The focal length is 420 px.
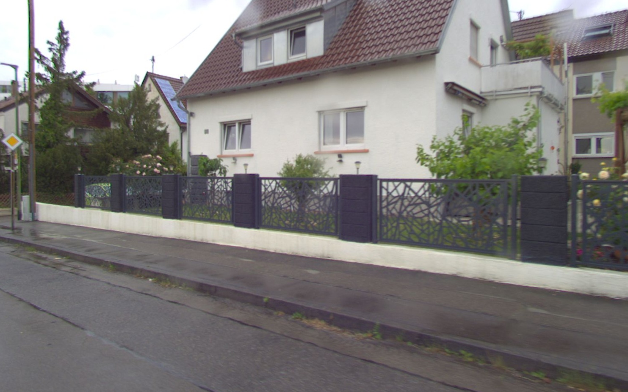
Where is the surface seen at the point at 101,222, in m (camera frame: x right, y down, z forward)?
(-6.47, 0.79, 12.59)

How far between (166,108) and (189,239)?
98.7ft

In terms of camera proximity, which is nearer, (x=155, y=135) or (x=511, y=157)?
(x=511, y=157)

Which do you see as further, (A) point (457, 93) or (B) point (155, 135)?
(B) point (155, 135)

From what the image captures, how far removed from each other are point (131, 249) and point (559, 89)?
49.7 feet

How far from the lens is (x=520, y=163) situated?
6441 millimetres

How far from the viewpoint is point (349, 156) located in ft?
39.2

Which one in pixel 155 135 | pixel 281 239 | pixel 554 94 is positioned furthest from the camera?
pixel 155 135

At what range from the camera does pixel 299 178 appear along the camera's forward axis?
9.54m

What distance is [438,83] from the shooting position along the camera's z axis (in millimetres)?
10467

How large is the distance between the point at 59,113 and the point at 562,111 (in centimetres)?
2781

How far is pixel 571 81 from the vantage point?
20091mm

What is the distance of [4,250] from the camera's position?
1037 cm

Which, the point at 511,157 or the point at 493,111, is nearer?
the point at 511,157

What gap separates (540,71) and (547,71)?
908 millimetres

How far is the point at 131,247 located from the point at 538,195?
828 cm

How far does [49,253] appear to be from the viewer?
956 cm

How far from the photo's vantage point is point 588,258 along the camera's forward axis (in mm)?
5698

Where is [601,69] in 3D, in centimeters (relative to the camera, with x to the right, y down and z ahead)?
(1293, -556, 1943)

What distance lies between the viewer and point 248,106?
1423 centimetres

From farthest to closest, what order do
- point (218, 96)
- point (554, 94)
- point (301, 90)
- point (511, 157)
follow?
point (218, 96) → point (554, 94) → point (301, 90) → point (511, 157)

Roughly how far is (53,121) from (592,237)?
29.4m

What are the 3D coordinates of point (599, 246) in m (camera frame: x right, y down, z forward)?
(3.39, 0.58, 5.23)
